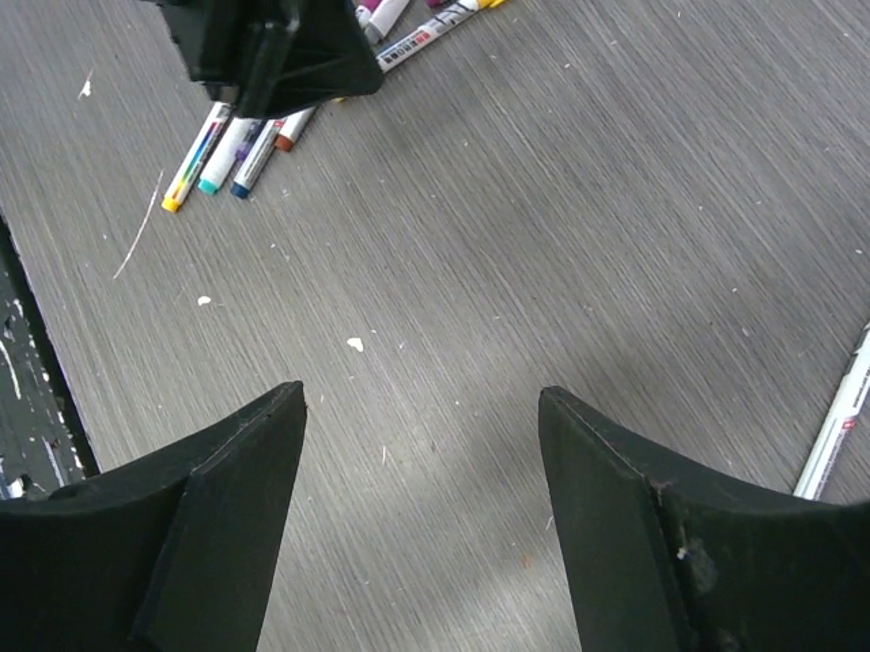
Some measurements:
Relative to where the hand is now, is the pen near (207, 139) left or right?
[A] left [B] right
A
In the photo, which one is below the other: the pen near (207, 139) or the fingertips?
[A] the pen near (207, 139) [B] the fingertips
B
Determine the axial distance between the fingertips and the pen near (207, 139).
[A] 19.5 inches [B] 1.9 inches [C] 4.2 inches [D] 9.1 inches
D
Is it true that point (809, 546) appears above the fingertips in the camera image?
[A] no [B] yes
A
